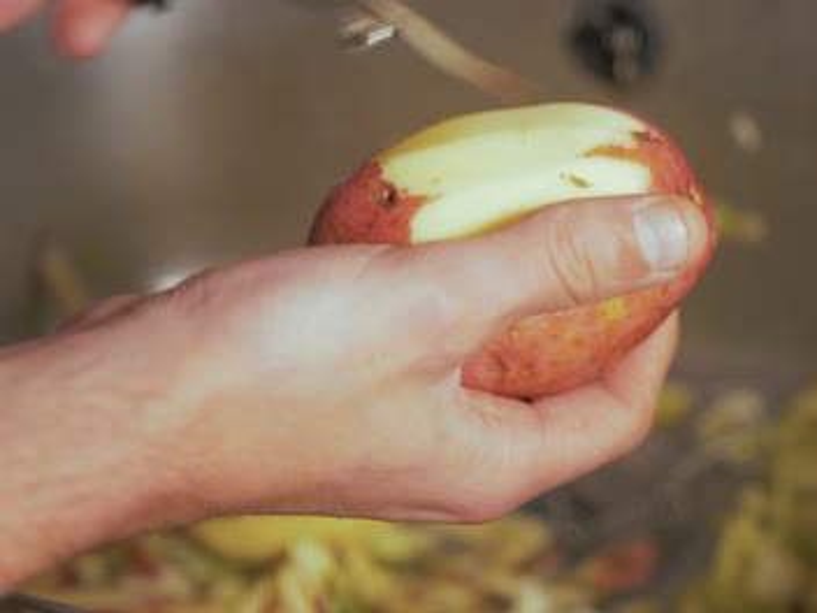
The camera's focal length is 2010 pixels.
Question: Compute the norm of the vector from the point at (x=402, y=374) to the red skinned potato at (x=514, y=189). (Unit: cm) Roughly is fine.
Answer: 5 centimetres

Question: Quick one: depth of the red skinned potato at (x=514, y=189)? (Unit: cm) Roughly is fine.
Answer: 46 centimetres

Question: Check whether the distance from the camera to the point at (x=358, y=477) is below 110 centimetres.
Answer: yes

